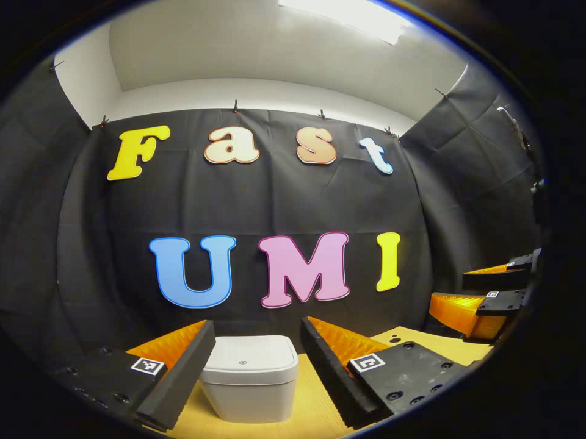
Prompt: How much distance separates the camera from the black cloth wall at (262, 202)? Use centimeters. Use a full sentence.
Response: The black cloth wall at (262, 202) has a depth from the camera of 74.0 cm.

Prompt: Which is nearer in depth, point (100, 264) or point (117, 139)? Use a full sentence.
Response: In this photo, of point (100, 264) and point (117, 139), the one closer to the camera is point (100, 264).

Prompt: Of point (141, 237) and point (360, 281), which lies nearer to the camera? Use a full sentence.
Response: Point (141, 237) and point (360, 281) differ in depth, and the closer of them is point (141, 237).

